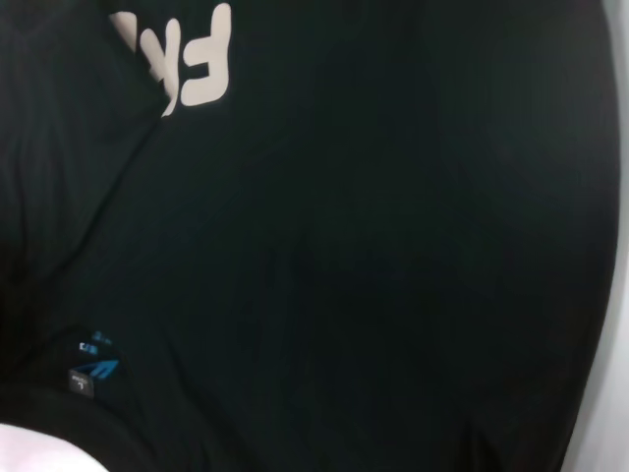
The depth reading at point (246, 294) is 26.5 centimeters.
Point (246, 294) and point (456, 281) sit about 9.9 centimeters from each other.
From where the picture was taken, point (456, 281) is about 20.8 centimeters away.
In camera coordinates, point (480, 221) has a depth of 20.5 centimeters.
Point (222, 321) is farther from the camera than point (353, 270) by 3.9 centimeters.
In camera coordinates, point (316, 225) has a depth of 24.6 centimeters.
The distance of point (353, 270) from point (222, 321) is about 7.4 centimeters.
